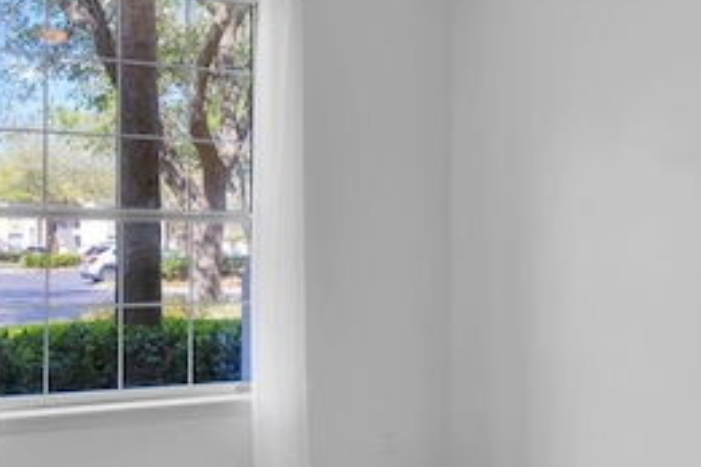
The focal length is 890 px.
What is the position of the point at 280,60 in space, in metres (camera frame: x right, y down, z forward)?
(-0.30, -0.72, 3.67)

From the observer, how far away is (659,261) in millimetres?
3270

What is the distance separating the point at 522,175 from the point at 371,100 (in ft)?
2.42

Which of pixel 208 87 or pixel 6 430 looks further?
pixel 208 87

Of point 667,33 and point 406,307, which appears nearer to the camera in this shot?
point 667,33

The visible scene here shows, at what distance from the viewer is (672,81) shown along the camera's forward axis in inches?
127

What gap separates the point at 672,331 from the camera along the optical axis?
3.21 meters

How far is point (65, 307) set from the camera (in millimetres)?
3400

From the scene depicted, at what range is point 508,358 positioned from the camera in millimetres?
3907

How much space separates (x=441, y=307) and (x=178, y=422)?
1.38 metres

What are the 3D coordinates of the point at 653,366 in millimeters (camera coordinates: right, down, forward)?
(1050, 467, 3275)

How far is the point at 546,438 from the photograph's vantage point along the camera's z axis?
3.71 metres

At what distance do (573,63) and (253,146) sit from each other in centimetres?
131

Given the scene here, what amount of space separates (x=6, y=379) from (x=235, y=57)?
1658 mm

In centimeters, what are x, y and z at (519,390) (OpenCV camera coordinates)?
(69, 66, 384)

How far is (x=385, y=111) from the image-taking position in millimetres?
4065

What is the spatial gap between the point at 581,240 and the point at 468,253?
0.67m

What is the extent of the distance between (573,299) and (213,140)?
1.60 metres

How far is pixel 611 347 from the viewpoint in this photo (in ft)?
11.3

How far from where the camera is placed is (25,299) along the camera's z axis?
3.30 meters
